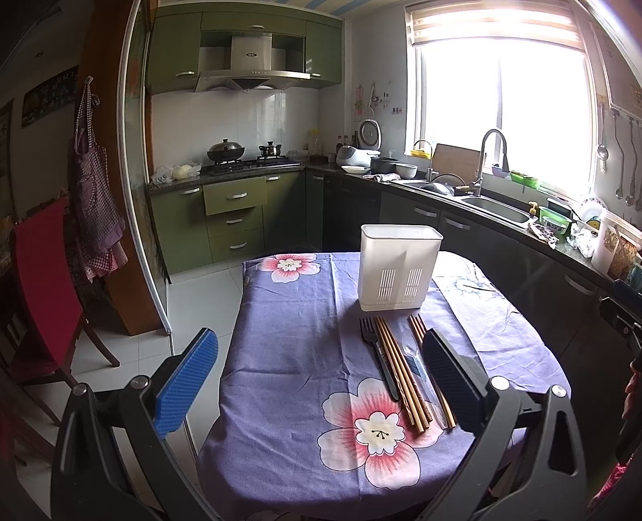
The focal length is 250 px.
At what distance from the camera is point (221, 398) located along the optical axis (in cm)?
30.0

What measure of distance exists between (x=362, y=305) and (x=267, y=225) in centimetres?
171.4

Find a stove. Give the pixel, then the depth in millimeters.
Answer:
(248, 162), 2049 millimeters

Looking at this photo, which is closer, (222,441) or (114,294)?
(222,441)

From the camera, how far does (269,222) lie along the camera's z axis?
6.736ft

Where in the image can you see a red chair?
(44, 281)

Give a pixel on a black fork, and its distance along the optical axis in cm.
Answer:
[387, 374], 34.0 cm

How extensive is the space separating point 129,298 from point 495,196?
2322mm

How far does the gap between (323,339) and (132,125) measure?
5.493 feet

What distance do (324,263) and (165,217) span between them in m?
1.514

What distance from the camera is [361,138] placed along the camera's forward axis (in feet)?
6.245

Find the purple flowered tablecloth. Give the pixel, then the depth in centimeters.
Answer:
(289, 361), 36.9 centimeters

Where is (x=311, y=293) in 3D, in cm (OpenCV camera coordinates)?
(-1.7, 6.7, 53.4)

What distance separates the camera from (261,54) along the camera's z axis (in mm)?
1544

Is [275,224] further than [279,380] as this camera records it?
Yes

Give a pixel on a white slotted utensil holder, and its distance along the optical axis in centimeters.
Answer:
[399, 267], 42.9 centimeters

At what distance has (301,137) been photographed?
2.432m

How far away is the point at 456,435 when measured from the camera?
0.233 meters

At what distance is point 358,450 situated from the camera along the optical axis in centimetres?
23.5

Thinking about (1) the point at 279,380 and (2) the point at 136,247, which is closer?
(1) the point at 279,380

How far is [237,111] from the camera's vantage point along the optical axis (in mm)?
1957

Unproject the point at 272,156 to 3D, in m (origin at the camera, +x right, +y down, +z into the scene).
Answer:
(-0.424, -0.976, 2.087)
